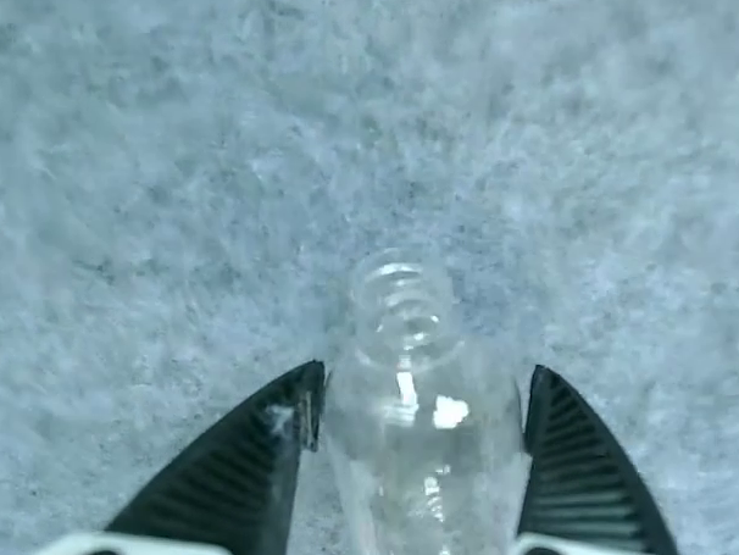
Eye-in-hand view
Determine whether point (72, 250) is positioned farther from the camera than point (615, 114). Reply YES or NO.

YES

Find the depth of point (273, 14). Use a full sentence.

In this image, the depth of point (273, 14) is roughly 4.2 inches.

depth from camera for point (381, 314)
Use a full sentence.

Point (381, 314) lies at roughly 4.9 inches from the camera.

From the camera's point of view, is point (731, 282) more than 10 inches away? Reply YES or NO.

NO

